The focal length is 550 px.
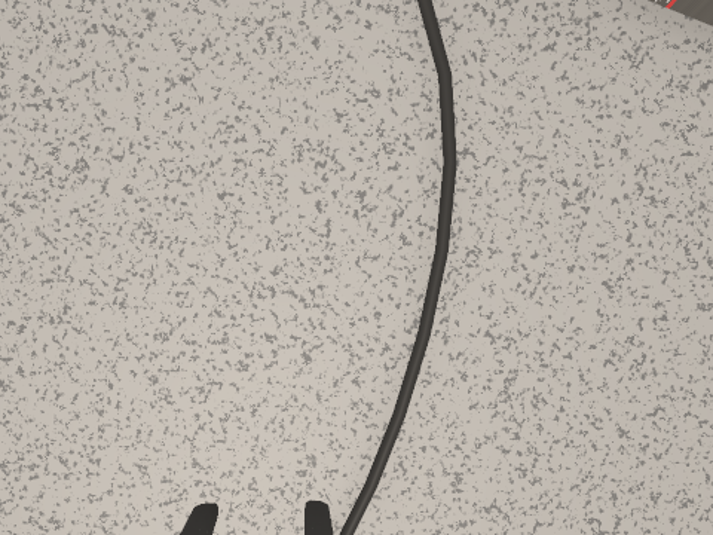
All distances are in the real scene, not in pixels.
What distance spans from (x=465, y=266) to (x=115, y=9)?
0.111 m

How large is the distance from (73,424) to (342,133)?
0.105 metres

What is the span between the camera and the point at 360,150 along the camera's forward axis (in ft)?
0.463

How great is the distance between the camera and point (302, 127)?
13.9 cm

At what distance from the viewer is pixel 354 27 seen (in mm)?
139

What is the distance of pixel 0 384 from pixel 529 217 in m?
0.147

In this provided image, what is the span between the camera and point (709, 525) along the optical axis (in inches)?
6.15

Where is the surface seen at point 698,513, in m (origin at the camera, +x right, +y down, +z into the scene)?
(0.092, 0.067, 0.156)

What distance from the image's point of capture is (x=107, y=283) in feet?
0.455

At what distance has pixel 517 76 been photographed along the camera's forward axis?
14.3cm

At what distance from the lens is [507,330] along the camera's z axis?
0.148 m

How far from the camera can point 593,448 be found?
152 mm

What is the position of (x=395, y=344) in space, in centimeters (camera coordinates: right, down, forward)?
(1.0, 2.0, 14.6)

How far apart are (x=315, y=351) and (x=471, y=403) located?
0.044m

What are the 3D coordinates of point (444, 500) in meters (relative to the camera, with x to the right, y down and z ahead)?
(0.024, 0.063, 0.150)

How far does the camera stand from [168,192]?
13.8cm

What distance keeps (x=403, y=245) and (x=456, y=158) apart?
0.085ft
